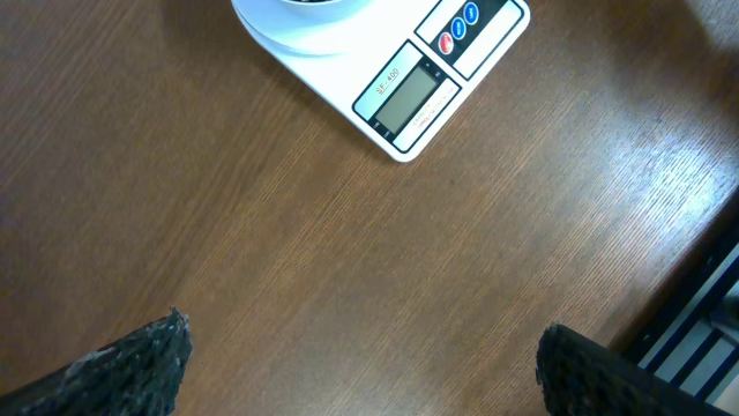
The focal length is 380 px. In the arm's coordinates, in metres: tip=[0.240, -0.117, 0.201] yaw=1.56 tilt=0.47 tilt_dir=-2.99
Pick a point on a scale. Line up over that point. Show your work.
Scale: pixel (394, 57)
Where the gripper would land: (389, 251)
Offset right in the image ~ 0.002 m
Offset up in the image ~ 0.148 m
Image right, in the arm's axes = (cos(yaw), sin(yaw)) = (cos(1.56), sin(1.56)) = (0.011, 1.000)
Image up, in the arm's axes = (-sin(yaw), cos(yaw)) = (-1.000, 0.011)
Move = offset right * image right + offset up * image up = 0.002 * (0.011, 1.000) + 0.148 * (-1.000, 0.011) = (-0.148, 0.004) m
Goal = tip + move = (0.240, -0.117) + (-0.148, 0.004) = (0.092, -0.113) m
Distance to move = sqrt((-0.148)**2 + 0.004**2) = 0.148 m
Lined up before the move (within 0.02 m)? 0.148 >= 0.02, so no
